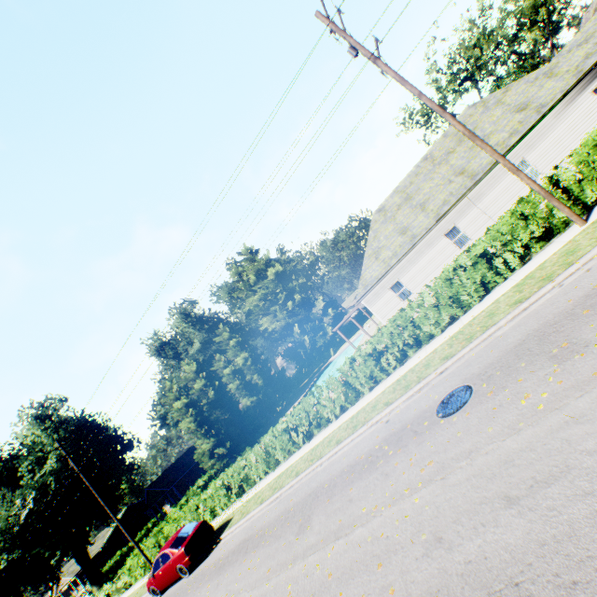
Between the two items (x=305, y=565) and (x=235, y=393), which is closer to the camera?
(x=305, y=565)

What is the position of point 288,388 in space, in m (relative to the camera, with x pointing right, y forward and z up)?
(-1.53, 46.50, -14.02)

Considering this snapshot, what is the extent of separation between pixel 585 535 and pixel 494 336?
20.1 ft

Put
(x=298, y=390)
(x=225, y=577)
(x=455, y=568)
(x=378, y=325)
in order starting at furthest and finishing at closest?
(x=298, y=390), (x=378, y=325), (x=225, y=577), (x=455, y=568)

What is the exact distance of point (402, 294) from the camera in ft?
71.8

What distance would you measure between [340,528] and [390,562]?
2.29 m

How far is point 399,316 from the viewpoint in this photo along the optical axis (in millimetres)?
12867

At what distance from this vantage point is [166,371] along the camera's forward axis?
62.3m

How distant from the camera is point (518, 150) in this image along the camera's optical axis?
698 inches

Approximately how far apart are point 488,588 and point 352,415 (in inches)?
384

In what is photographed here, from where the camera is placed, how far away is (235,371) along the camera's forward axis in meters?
43.7

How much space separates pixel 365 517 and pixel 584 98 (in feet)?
76.5

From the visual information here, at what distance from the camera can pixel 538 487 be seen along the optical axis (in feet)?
13.1

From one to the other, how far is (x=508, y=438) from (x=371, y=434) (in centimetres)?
553

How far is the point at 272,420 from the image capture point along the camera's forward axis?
42.7 meters

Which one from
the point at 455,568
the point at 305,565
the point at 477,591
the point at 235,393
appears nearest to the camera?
the point at 477,591

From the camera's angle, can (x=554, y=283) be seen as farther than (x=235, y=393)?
No

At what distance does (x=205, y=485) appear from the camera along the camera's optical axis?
32.1 meters

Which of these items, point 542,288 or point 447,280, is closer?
point 542,288

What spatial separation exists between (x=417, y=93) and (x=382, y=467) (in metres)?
12.0

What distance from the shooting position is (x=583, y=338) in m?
5.59

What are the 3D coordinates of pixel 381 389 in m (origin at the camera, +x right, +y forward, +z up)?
(3.55, 12.70, -3.87)

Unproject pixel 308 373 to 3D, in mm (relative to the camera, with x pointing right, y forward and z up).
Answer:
(1992, 60719, -15275)
